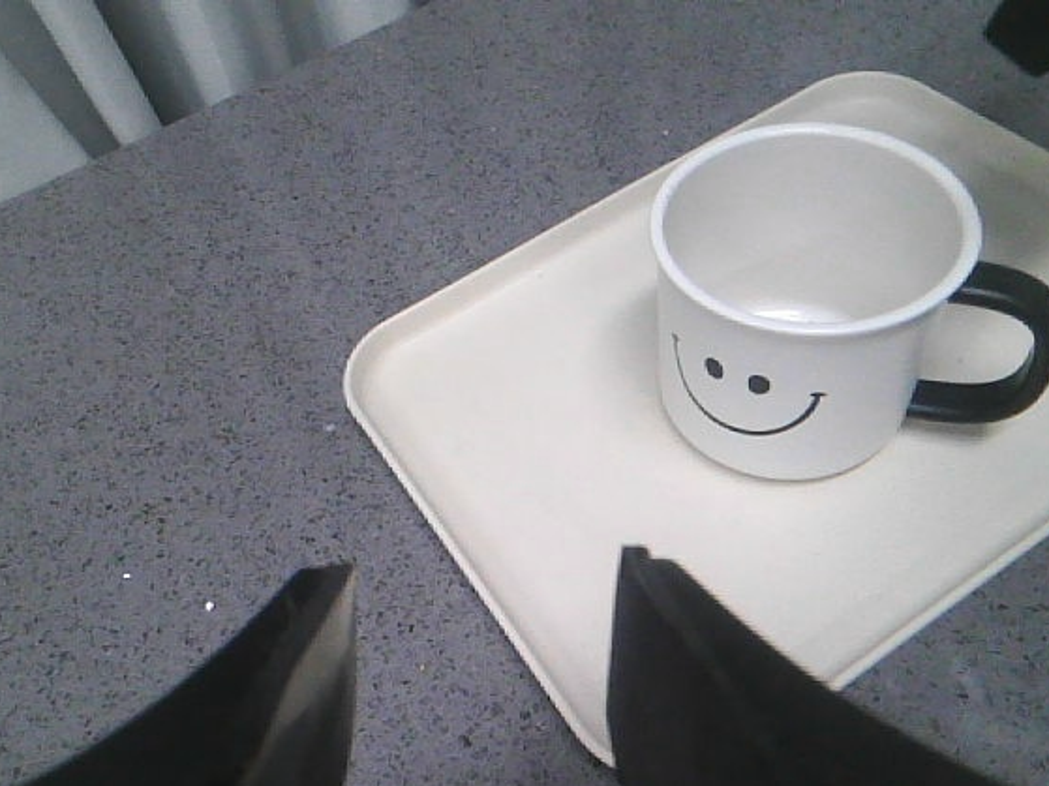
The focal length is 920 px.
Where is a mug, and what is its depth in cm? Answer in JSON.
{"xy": [815, 244], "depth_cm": 32.7}
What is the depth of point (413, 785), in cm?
28.5
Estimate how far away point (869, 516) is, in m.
0.310
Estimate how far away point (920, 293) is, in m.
0.305
